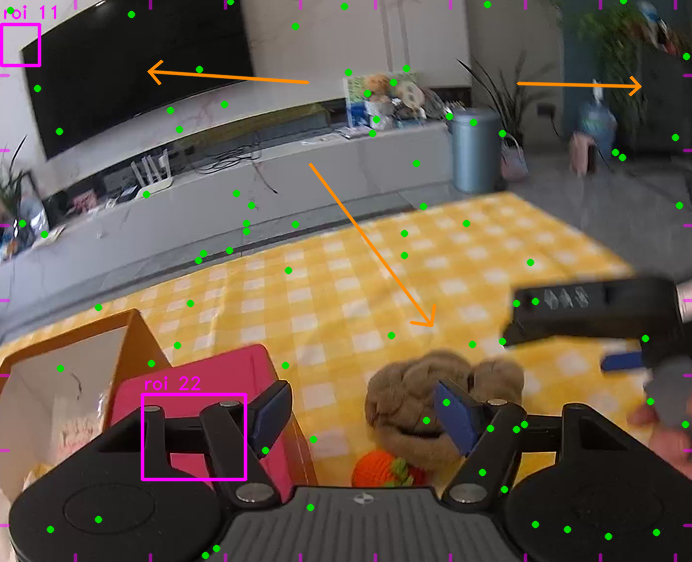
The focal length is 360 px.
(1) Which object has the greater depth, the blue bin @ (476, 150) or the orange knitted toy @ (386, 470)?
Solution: The blue bin
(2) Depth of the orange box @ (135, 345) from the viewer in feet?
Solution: 0.8 ft
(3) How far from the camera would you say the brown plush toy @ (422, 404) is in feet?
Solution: 0.8 ft
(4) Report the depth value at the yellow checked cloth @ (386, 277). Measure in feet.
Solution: 1.4 ft
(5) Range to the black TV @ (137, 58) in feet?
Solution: 4.0 ft
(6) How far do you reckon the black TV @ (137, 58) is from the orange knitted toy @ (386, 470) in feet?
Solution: 5.9 ft
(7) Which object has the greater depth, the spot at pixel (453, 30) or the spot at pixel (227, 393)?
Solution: The spot at pixel (453, 30)
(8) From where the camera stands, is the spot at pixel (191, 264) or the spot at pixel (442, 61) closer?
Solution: The spot at pixel (191, 264)
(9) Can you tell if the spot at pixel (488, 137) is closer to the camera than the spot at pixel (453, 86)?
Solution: Yes
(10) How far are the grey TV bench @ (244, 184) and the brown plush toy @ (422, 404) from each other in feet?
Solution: 4.8 ft
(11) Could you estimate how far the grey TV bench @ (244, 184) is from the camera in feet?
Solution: 5.0 ft
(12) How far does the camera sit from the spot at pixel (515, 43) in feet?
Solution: 5.4 ft
